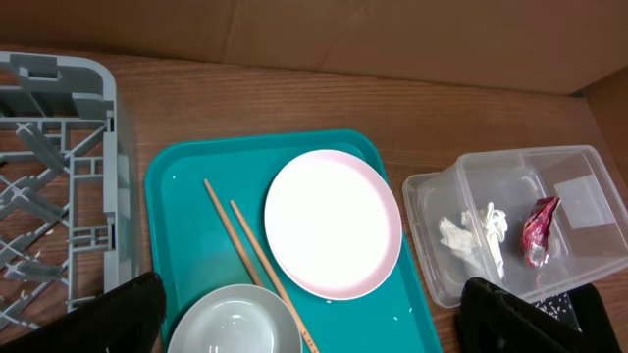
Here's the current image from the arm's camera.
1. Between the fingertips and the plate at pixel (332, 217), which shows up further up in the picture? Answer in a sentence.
In the picture, the plate at pixel (332, 217) appears further up.
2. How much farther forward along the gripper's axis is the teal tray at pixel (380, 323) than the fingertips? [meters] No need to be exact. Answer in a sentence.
In the gripper's forward direction, the gap from the tips to the teal tray at pixel (380, 323) measures 0.20 m.
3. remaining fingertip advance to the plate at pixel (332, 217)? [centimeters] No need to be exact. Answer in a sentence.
For the fingertips to be even with the plate at pixel (332, 217), the arm must advance 28 cm.
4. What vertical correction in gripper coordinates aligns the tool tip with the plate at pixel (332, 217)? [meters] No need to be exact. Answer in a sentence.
The gripper's vertical error to the plate at pixel (332, 217), expressed in its own frame, is 0.15 m down.
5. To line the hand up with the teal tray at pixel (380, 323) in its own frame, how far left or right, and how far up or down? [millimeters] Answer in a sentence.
To line the gripper up with the teal tray at pixel (380, 323) in its own frame, it should move 81 mm right and 261 mm down.
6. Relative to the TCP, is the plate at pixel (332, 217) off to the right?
Yes
